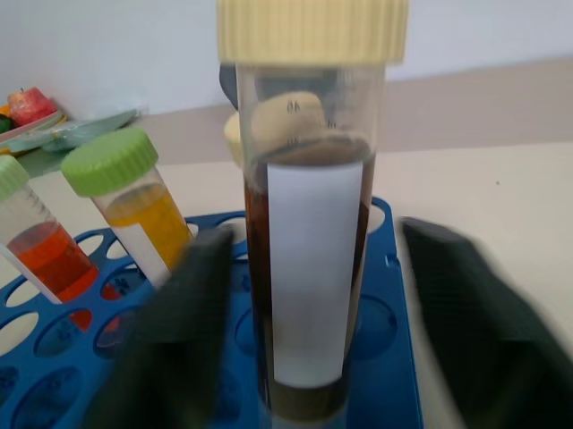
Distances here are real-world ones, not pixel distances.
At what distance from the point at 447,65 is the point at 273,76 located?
1.528ft

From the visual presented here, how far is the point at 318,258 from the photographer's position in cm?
7.2

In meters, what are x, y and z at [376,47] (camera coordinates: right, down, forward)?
(0.016, -0.027, 0.059)

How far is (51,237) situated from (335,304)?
15.7cm

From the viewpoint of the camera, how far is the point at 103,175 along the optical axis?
132mm

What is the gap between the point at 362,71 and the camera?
0.062 m

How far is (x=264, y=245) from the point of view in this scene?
0.243 feet

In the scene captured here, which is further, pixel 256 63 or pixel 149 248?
pixel 149 248

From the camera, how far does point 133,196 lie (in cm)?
14.0

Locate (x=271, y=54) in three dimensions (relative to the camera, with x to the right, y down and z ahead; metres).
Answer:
(-0.002, -0.026, 0.058)

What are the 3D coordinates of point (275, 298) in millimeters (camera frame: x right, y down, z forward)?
(-2, 19, 78)

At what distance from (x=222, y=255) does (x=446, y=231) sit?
53mm

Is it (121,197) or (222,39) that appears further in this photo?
(121,197)

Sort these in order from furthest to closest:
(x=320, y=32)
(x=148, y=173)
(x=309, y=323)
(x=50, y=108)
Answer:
(x=50, y=108), (x=148, y=173), (x=309, y=323), (x=320, y=32)

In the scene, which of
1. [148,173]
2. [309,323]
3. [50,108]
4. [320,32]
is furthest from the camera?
[50,108]

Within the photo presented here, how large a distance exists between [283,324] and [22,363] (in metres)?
0.144

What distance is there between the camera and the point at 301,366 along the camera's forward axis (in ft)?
0.278

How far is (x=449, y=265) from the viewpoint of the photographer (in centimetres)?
7.4

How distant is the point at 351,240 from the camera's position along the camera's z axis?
73 millimetres

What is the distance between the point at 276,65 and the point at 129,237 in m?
0.117

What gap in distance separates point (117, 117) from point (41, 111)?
197mm

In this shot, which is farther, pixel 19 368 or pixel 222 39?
pixel 19 368

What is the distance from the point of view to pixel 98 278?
0.632 ft
